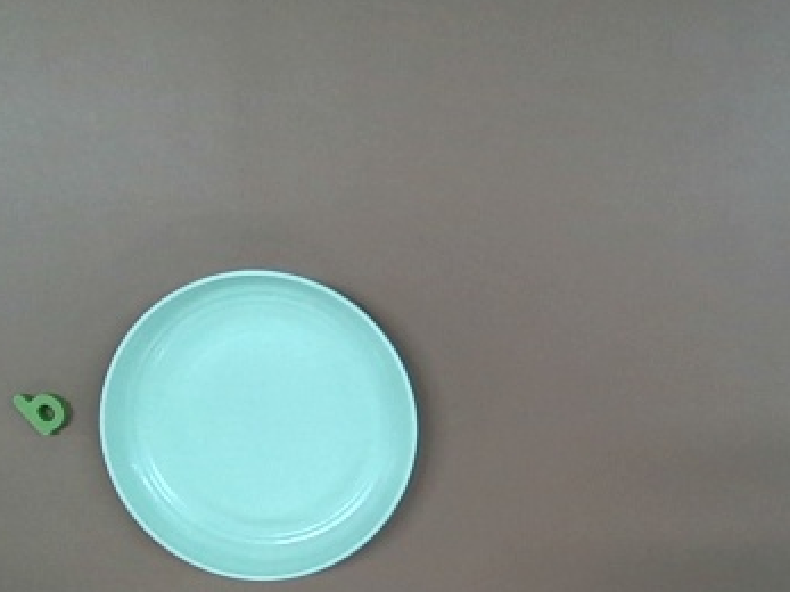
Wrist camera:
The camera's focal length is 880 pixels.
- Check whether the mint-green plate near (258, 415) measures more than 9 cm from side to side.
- Yes.
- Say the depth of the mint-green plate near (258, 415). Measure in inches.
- 22.5 in.
